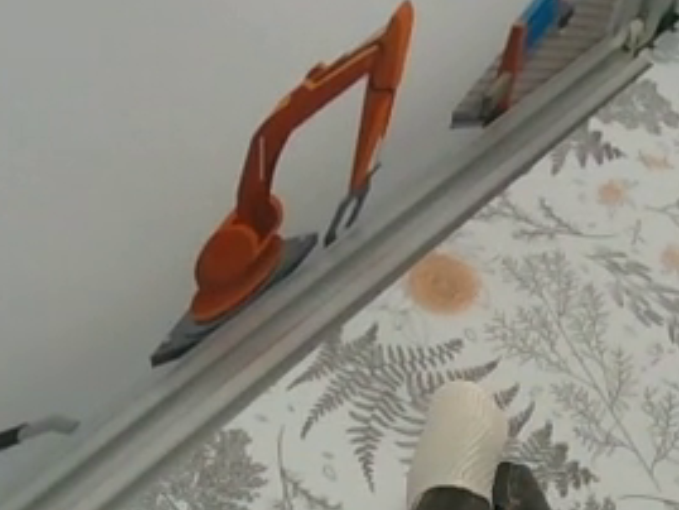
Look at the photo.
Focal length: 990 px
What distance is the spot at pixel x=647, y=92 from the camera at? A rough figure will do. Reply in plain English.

Along the camera's viewing axis, the spot at pixel x=647, y=92 is 66 centimetres out.

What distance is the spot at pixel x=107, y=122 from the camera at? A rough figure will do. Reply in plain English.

Along the camera's viewing axis, the spot at pixel x=107, y=122 is 41 centimetres out.

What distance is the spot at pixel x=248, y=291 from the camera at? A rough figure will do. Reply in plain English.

Along the camera's viewing axis, the spot at pixel x=248, y=291 is 57 centimetres out.

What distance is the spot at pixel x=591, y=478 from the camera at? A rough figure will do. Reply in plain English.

Along the camera's viewing axis, the spot at pixel x=591, y=478 is 47 centimetres out.

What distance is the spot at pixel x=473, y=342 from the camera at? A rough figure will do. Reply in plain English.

Along the camera's viewing axis, the spot at pixel x=473, y=342 is 52 centimetres out.

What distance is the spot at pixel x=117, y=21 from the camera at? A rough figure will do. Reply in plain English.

Along the camera's viewing axis, the spot at pixel x=117, y=21 is 38 centimetres out.

